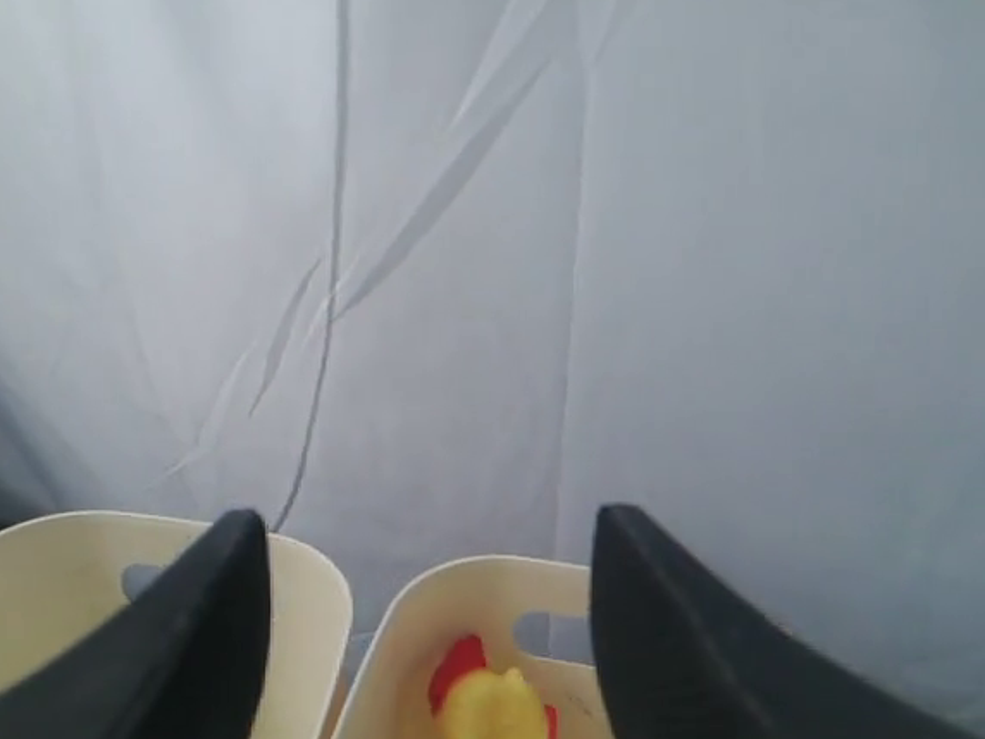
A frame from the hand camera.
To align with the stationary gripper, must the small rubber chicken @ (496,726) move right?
No.
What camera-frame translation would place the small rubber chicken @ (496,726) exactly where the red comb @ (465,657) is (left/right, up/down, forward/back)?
12 mm left, 17 mm up and 32 mm forward.
